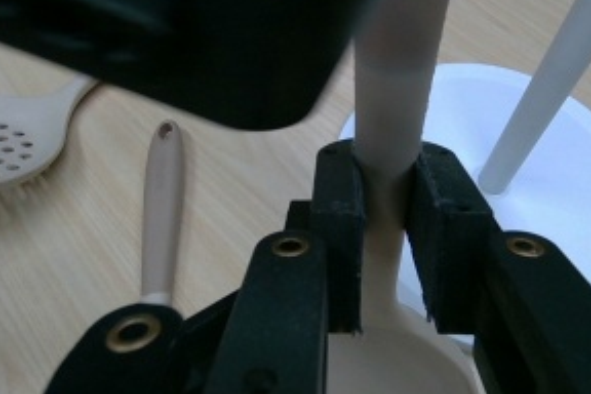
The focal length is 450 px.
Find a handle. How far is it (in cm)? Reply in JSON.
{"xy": [165, 165], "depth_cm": 28.2}
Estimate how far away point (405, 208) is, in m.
0.097
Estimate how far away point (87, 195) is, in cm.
28.4
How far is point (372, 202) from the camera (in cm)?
9.5
